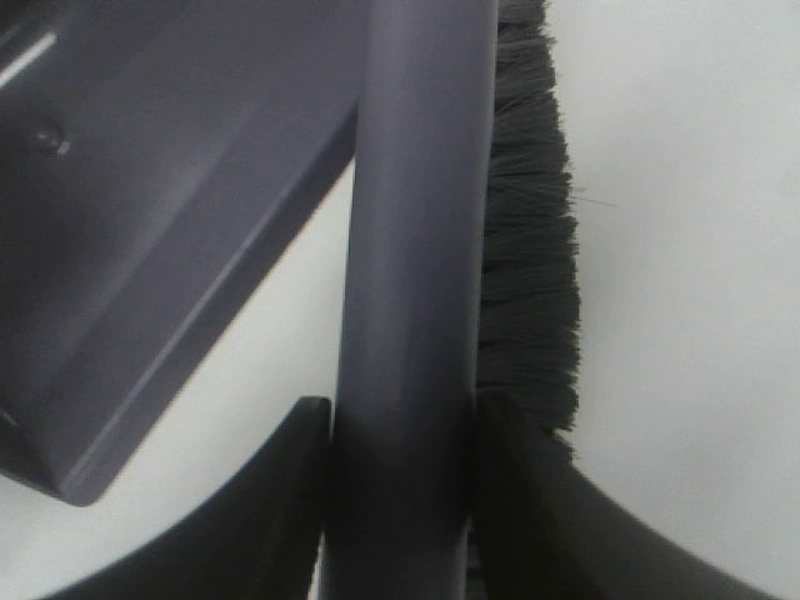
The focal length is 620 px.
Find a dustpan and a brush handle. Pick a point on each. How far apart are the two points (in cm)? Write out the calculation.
Dustpan: at (138, 211), depth ~ 18.0 cm
Brush handle: at (408, 314), depth ~ 10.5 cm
Difference in the image plane ~ 8.0 cm
Depth difference = 18.0 - 10.5 = 7.5 cm
Total distance = sqrt(difference in the image plane**2 + depth difference**2) = sqrt(8.0**2 + 7.5**2) = 11.0 cm
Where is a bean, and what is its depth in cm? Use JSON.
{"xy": [49, 138], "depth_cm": 17.7}
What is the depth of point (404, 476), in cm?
10.2
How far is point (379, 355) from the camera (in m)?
0.105
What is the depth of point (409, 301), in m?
0.106
